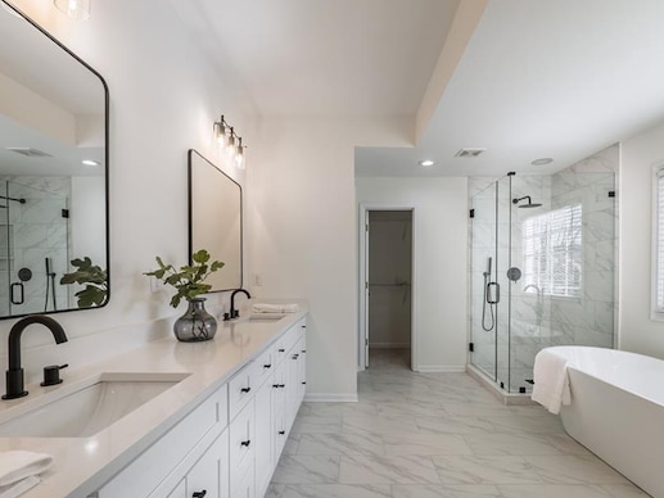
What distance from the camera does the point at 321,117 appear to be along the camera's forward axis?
357 cm

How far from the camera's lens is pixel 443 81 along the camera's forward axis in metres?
2.40

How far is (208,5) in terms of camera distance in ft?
6.82

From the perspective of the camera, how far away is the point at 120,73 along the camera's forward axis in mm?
1607

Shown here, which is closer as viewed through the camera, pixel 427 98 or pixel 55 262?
pixel 55 262

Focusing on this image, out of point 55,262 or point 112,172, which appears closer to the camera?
point 55,262

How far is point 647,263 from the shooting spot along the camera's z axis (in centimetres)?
310

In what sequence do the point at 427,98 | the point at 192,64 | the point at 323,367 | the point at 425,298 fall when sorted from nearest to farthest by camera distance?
the point at 192,64 → the point at 427,98 → the point at 323,367 → the point at 425,298

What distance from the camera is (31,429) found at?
0.98 metres

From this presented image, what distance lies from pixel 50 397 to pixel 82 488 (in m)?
0.61

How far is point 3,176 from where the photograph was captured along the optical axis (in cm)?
105

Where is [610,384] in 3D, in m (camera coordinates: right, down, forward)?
(1.79, 0.87, 2.29)

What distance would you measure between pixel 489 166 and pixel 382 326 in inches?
123

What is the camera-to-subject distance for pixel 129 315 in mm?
1638

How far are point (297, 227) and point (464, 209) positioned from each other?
7.35ft

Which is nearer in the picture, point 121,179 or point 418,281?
point 121,179

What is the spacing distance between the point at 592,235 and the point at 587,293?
576 millimetres

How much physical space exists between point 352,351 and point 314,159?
74.6 inches

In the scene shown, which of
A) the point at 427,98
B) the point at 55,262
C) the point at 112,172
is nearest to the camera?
the point at 55,262

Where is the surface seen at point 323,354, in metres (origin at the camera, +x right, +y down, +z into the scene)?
(-0.08, 1.03, 3.54)

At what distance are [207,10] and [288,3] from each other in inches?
18.7

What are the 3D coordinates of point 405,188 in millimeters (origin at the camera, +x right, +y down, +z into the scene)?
(925, -762, 4601)

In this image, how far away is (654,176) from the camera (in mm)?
3041
